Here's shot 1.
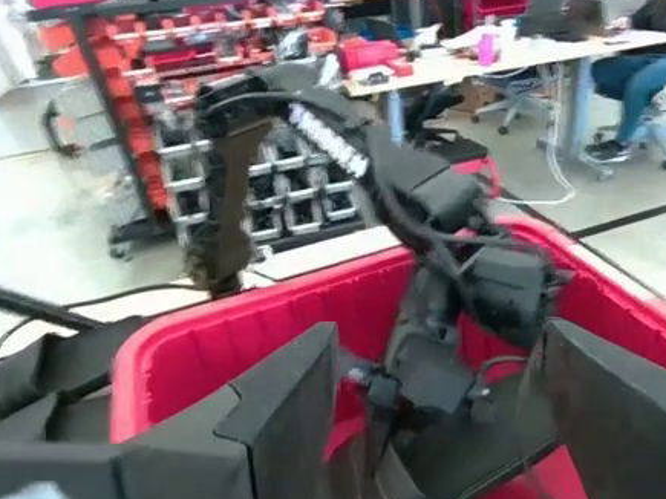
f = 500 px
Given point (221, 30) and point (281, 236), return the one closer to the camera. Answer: point (221, 30)
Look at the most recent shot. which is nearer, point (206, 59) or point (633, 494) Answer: point (633, 494)
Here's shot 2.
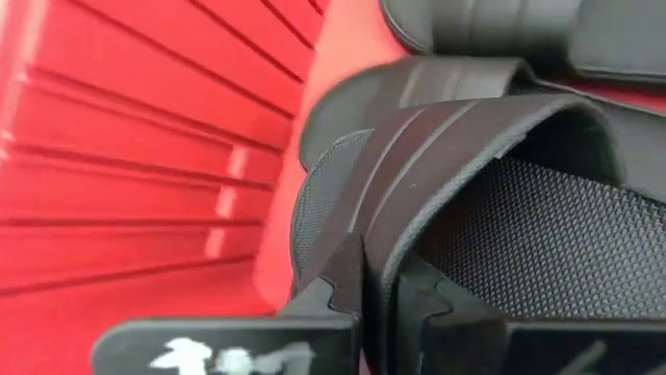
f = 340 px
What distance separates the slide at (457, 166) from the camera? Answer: approximately 0.08 metres
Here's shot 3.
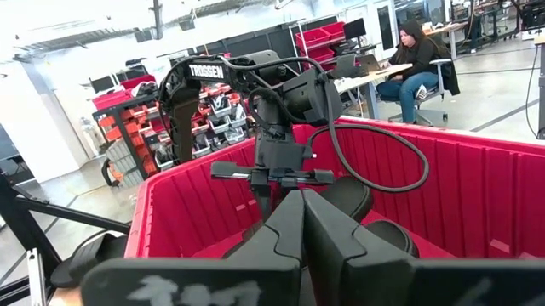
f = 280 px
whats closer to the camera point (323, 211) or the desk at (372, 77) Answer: point (323, 211)
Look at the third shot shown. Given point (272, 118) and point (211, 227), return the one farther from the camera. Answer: point (211, 227)
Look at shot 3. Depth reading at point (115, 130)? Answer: approximately 2.67 metres
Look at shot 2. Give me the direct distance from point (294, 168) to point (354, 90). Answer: approximately 0.09 metres
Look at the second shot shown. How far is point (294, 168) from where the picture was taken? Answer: approximately 0.30 metres
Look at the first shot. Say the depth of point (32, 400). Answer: approximately 0.66 metres
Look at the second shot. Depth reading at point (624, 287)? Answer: approximately 0.11 metres
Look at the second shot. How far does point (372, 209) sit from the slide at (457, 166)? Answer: approximately 0.03 metres
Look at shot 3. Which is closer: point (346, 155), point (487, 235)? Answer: point (487, 235)
